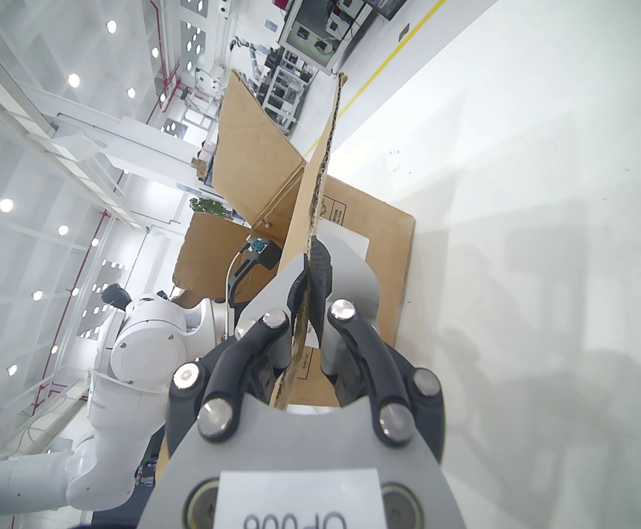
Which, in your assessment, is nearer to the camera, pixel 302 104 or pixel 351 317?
pixel 351 317

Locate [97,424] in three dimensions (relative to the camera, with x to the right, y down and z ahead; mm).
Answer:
(-258, 202, 263)

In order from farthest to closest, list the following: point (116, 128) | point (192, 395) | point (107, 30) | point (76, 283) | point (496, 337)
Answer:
point (76, 283)
point (116, 128)
point (107, 30)
point (496, 337)
point (192, 395)

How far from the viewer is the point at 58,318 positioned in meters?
5.196

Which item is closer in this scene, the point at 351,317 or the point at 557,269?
the point at 351,317

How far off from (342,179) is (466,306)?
0.412 m

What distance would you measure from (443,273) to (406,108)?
0.302 meters

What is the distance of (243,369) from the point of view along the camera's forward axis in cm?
6.9

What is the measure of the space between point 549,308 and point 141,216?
25.647 ft

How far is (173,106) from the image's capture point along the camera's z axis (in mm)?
5774

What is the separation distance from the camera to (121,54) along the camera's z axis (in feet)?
13.802

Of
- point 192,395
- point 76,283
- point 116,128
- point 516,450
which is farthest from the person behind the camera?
point 76,283

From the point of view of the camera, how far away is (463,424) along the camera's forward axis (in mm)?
181

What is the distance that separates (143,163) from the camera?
16.227 ft

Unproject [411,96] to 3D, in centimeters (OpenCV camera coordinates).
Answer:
(16.3, -26.4, 38.7)

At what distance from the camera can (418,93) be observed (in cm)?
37.1

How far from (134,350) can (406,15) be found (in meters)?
2.785

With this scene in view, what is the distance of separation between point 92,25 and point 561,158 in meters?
6.334

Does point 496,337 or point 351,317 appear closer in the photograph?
point 351,317

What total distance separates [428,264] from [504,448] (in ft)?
0.540

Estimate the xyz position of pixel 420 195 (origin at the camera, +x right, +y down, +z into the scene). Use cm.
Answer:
(13.6, -7.7, 30.5)

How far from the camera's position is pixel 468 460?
16.9 cm

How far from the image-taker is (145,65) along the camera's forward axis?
4957 mm
